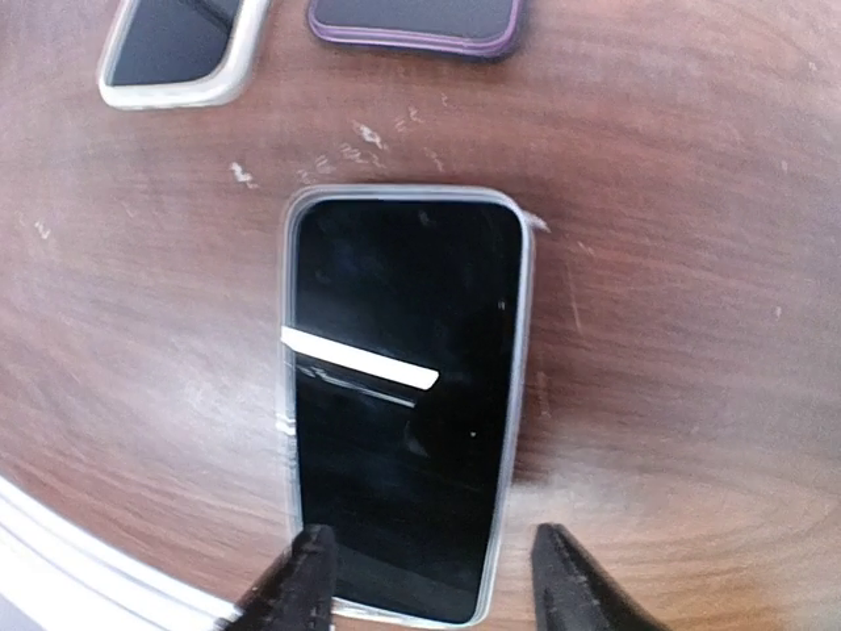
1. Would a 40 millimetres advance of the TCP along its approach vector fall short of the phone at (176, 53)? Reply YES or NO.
YES.
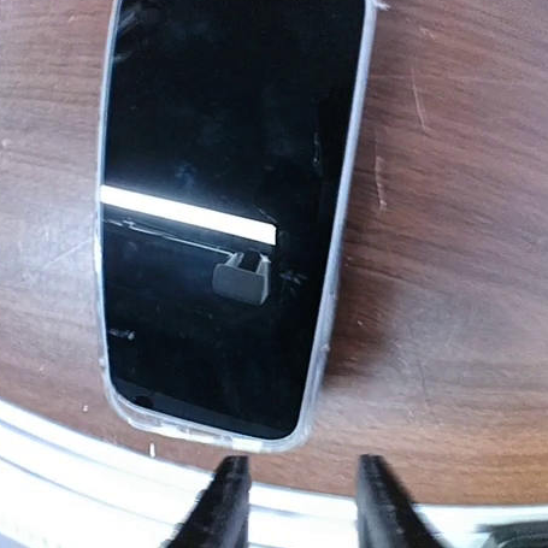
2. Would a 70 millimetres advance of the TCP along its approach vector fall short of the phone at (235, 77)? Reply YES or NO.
NO.
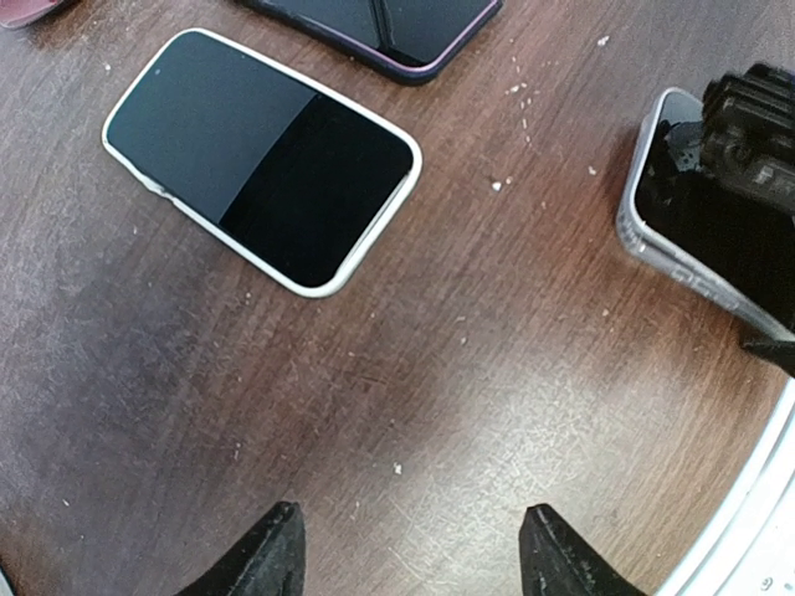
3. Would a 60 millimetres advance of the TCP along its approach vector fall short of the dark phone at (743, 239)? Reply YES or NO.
YES.
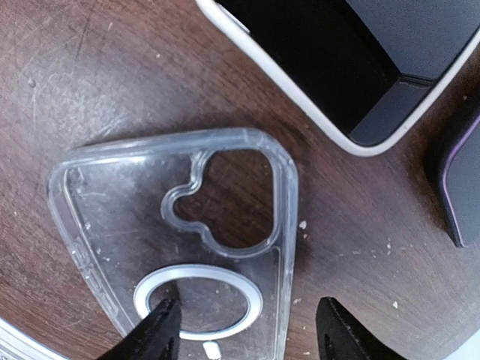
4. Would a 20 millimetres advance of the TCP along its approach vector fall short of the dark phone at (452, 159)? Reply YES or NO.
NO.
